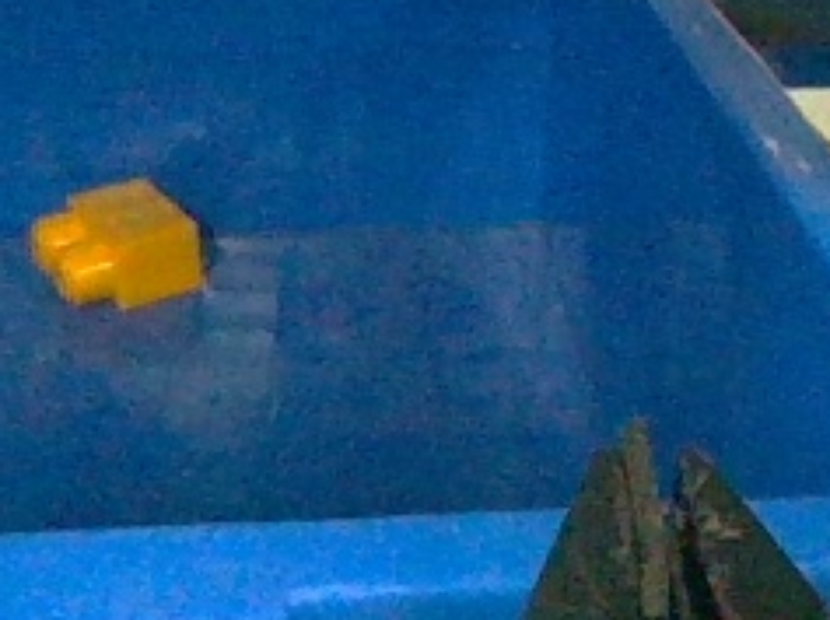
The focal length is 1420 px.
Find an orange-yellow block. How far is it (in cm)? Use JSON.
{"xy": [120, 246], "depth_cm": 58.7}
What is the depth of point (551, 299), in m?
0.600
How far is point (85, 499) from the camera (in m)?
0.488
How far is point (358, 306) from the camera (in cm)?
59.8
